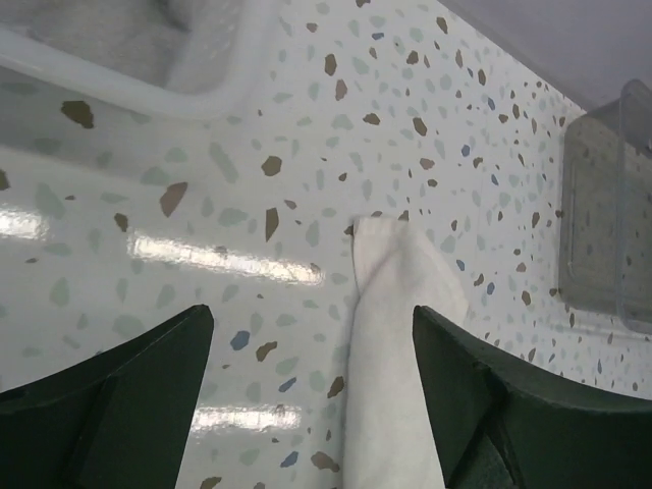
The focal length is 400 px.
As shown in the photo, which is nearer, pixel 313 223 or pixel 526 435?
pixel 526 435

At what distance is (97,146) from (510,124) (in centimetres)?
44.9

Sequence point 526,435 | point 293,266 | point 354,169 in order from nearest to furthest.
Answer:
point 526,435
point 293,266
point 354,169

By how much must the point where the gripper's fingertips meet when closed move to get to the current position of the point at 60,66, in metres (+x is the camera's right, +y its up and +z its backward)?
(-0.097, 0.095, -0.004)

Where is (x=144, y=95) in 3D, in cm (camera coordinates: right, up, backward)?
(-8.0, 6.5, -16.8)

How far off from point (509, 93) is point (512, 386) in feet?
1.66

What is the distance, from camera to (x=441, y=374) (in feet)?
0.36

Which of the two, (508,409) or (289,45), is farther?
(289,45)

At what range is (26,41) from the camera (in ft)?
0.49

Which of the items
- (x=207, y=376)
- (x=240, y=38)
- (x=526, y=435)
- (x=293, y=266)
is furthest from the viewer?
(x=293, y=266)

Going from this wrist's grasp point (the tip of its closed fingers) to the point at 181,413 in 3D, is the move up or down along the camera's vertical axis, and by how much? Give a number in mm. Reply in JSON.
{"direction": "down", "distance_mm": 25}

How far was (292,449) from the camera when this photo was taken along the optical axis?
1.008 ft

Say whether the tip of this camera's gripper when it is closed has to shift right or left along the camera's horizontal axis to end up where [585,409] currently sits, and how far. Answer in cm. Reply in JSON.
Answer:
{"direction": "right", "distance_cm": 4.3}

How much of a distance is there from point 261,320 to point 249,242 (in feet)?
0.19

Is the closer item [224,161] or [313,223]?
[224,161]

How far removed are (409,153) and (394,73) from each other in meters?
0.08

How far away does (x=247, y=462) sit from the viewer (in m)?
0.29

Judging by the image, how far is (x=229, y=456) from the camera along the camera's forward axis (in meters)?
0.28

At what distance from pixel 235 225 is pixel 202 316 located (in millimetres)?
164

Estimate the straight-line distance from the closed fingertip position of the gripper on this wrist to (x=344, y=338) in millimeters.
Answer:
199

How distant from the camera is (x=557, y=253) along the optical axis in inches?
20.92

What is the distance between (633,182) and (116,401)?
32.38 inches

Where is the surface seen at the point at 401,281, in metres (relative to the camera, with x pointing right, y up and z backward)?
(0.066, -0.032, -0.378)

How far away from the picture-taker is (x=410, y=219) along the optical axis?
0.39 m

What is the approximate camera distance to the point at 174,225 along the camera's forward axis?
27.0 cm

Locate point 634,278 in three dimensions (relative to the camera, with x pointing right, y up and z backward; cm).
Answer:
(50.0, -5.1, -65.1)

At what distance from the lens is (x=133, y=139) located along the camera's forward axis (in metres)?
0.26
